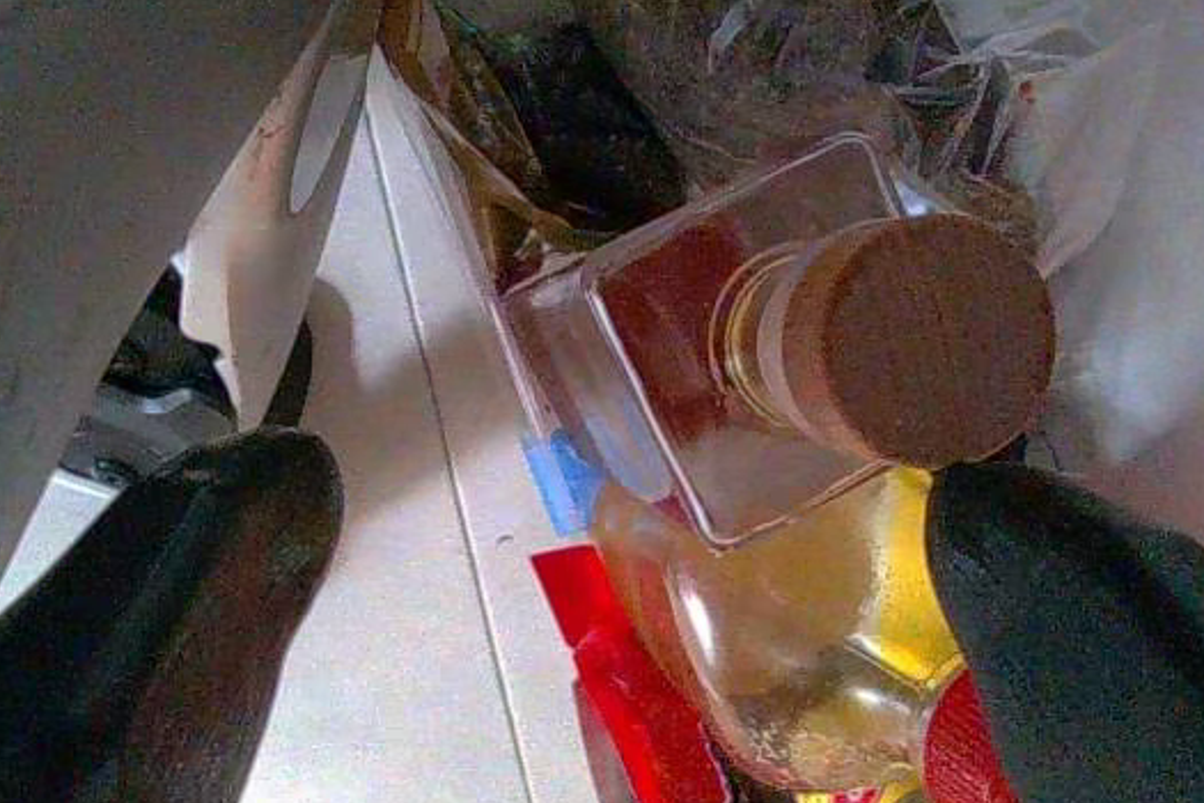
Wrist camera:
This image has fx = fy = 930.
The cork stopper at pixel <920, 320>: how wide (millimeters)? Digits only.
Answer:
30
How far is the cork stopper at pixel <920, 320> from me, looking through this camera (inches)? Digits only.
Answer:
4
